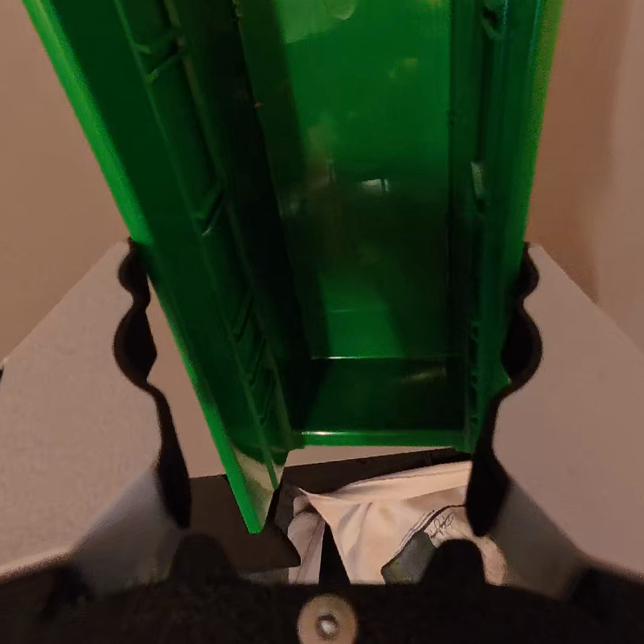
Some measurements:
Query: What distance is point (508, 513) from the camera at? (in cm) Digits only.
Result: 7.1
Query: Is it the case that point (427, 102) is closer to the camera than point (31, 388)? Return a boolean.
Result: false
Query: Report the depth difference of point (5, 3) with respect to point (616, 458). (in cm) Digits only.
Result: 15.6
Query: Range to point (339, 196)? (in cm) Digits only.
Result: 19.4
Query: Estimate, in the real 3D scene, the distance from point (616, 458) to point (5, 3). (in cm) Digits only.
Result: 30.3
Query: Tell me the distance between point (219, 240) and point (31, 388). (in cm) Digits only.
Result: 8.3
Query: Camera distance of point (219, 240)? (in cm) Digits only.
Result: 15.7
